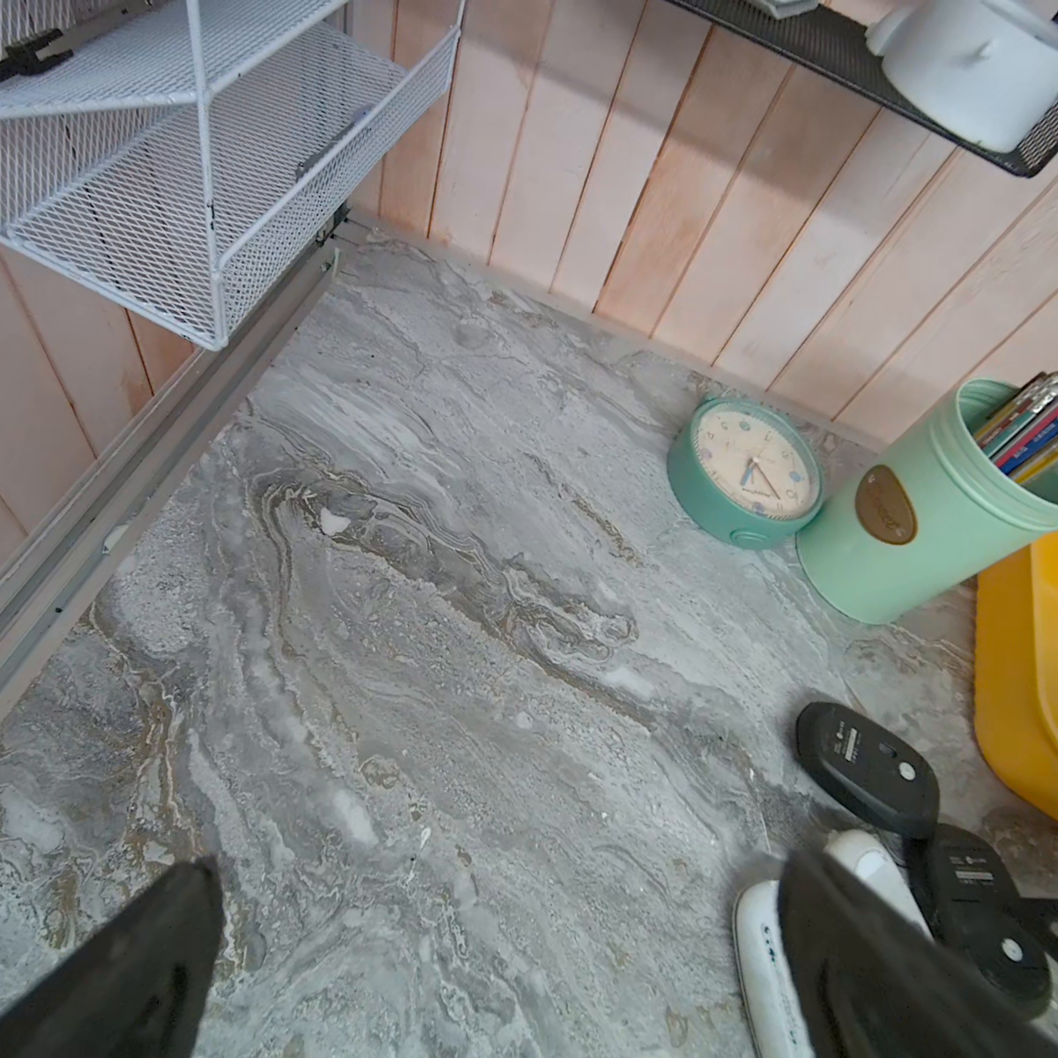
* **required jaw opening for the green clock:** 4.5 in
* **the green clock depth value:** 18.9 in
